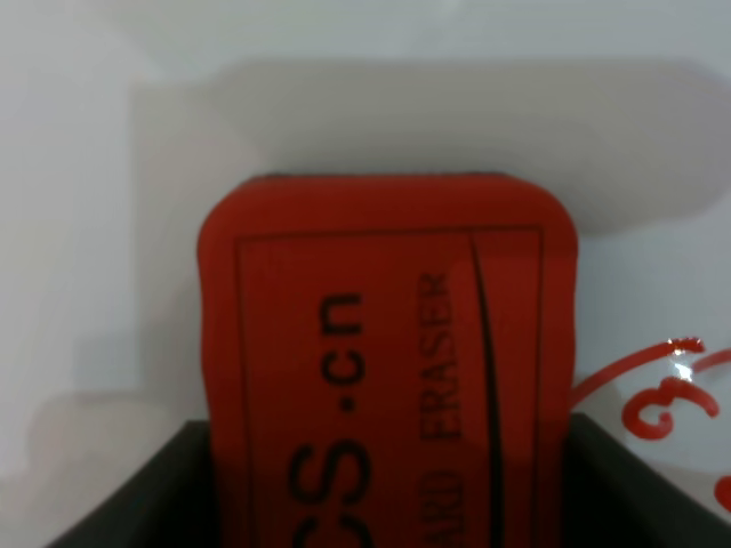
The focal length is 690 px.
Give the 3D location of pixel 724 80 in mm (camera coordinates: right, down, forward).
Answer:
(63, -35, 121)

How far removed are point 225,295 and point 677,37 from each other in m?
0.087

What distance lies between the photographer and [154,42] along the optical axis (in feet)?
0.379

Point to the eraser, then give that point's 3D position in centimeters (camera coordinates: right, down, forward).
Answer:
[388, 344], at (0.4, 0.9, 9.9)

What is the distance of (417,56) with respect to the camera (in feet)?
0.385

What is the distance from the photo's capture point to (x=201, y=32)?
0.379 ft

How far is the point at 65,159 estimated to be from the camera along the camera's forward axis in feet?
0.391

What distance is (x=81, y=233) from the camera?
0.122 m

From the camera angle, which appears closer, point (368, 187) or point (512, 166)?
point (368, 187)

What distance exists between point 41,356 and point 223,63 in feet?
0.203

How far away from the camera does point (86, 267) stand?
0.404 ft

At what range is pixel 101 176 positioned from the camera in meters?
0.120

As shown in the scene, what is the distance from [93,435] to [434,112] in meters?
0.086

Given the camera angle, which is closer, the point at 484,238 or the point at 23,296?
the point at 484,238

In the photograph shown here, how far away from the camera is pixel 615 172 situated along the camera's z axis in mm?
122

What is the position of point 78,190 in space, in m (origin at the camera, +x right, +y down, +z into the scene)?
(-0.049, -0.015, 0.120)

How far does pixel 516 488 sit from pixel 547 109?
0.206 ft
